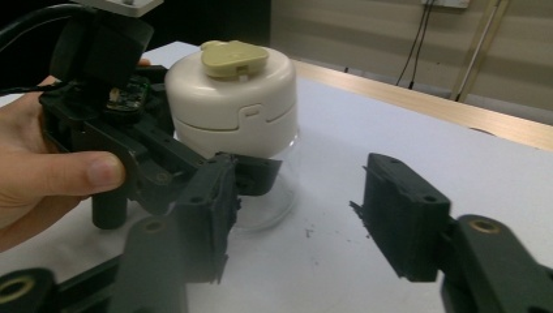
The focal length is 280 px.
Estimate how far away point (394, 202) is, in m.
0.082
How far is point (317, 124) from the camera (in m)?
0.326
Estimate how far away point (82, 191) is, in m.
0.129
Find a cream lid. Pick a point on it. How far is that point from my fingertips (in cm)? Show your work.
Where the fingertips would meet: at (298, 178), depth ≈ 11.2 cm
Cream lid: at (232, 98), depth ≈ 14.3 cm
Forward = object depth - fingertip depth = 14.3 - 11.2 = 3.1 cm
Right of the fingertips ≈ -3.0 cm
Down from the fingertips ≈ -3.8 cm
Total distance = √(forward² + right² + down²) = √(3.1² + (-3.0)² + (-3.8)²) = 5.7 cm
